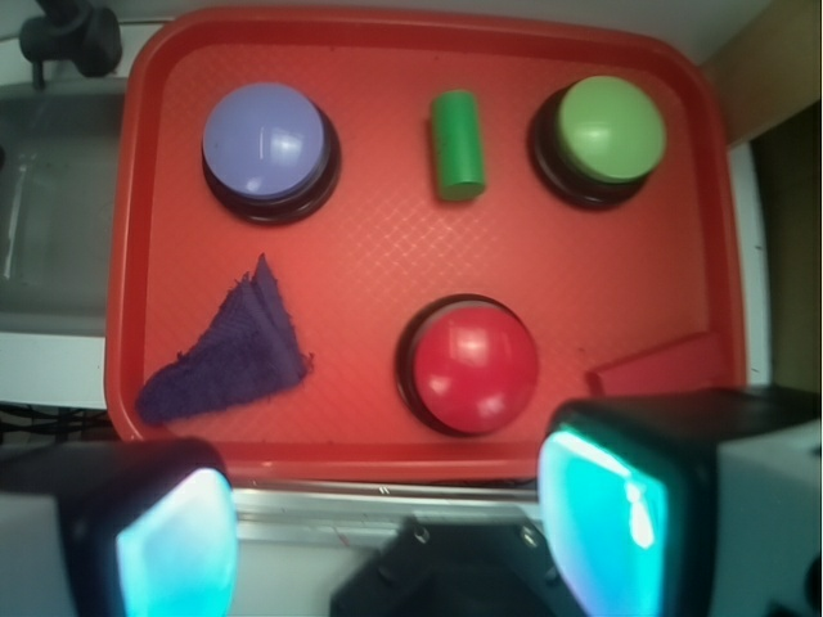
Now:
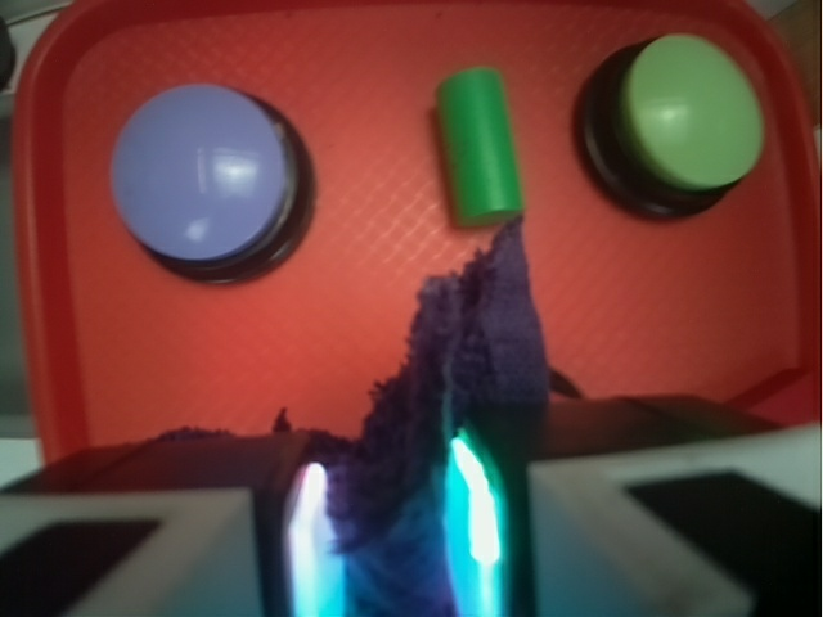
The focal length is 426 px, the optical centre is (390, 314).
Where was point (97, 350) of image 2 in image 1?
[163, 266]
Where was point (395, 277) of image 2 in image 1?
[391, 232]
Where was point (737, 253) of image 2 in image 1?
[652, 239]
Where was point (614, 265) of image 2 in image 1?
[553, 238]
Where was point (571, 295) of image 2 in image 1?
[521, 257]
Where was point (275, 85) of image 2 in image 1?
[319, 93]
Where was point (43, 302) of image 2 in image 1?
[130, 223]
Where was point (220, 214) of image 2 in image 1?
[275, 167]
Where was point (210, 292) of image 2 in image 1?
[255, 231]
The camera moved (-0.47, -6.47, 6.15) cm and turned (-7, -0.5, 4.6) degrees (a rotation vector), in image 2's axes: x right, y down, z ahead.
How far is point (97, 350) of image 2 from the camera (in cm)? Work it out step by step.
In image 1: (163, 266)
Lens distortion: too large to triangulate
Estimated depth ≈ 18.6 cm
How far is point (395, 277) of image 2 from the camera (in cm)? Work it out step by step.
In image 1: (391, 232)
Lens distortion: small
With the camera's turn undone = (391, 232) rotated by (7, 0.5, -4.6) degrees = (386, 177)
Disparity in y = 177 - 277 = -100 px
Pixels from centre = 177 - 314 = -137 px
Depth = (focal length * move down - pixels from centre * move ahead) / disparity = (426 * (-6.47) - (-137) * 6.15) / (-100) = (-2756.22 - (-842.55)) / (-100) = -1913.67 / (-100) = 19.1 cm
